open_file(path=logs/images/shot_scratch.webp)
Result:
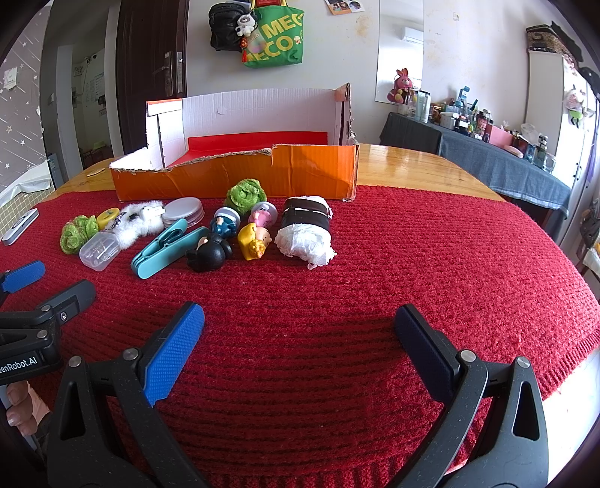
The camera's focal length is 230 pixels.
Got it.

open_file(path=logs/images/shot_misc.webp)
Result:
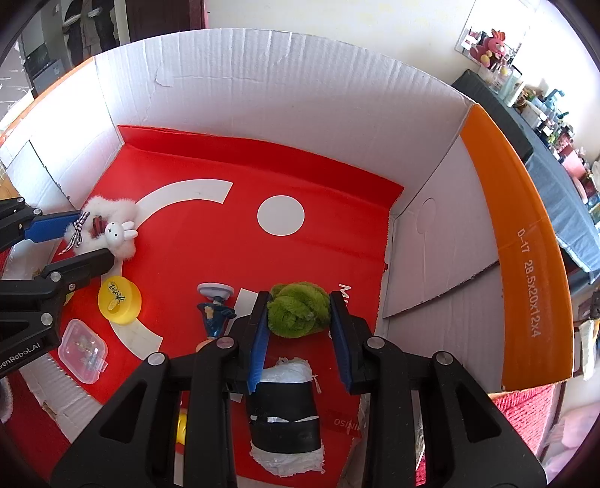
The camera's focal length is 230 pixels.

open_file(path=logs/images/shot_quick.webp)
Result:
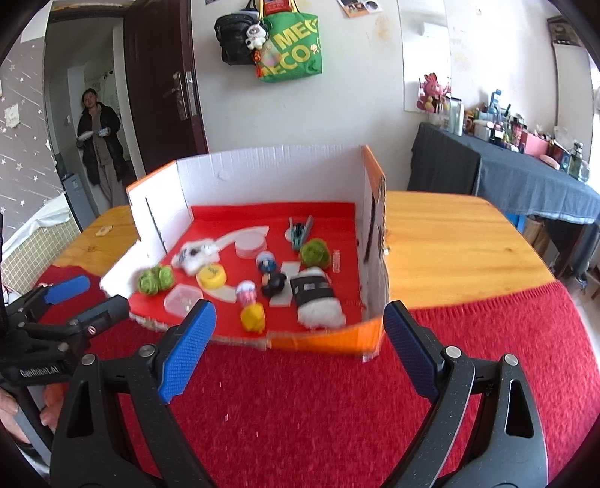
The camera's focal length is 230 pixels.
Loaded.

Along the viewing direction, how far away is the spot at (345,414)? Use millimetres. ~124 mm
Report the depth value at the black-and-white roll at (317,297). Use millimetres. ~180 mm
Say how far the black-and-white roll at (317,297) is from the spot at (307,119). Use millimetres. ~1235 mm
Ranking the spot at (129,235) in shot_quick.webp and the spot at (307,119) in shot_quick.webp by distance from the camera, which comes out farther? the spot at (307,119) in shot_quick.webp
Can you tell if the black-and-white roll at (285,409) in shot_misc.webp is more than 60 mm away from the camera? yes
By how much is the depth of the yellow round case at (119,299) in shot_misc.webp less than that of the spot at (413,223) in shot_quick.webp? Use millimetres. 214 mm
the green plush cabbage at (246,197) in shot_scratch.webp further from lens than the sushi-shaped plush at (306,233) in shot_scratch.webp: yes
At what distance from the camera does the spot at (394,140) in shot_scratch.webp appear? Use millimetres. ~1082 mm
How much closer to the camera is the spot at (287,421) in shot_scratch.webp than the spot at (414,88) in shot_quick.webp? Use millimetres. 883 mm
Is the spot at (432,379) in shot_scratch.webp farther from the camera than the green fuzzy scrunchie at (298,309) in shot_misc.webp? no
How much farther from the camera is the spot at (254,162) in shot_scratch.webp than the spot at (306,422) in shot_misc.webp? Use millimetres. 100 mm
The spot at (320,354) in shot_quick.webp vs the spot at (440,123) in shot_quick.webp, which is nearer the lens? the spot at (320,354) in shot_quick.webp
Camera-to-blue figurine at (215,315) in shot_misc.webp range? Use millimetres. ~107 mm
